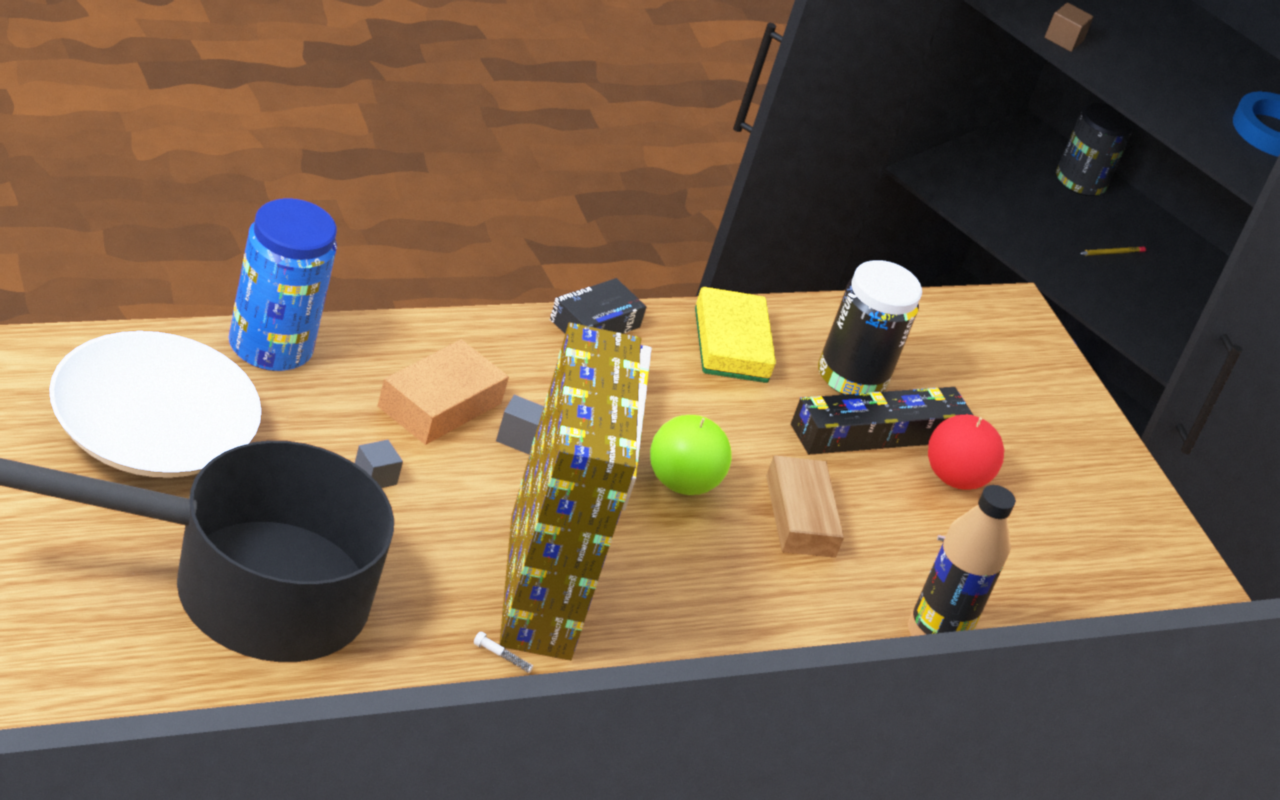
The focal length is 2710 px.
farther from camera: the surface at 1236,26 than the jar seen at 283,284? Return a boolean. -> true
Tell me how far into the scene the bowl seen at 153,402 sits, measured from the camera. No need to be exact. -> about 8 ft
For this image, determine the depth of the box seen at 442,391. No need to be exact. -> about 8 ft
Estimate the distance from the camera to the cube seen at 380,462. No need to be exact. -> about 8 ft
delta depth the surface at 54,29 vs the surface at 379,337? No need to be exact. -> about 4 ft
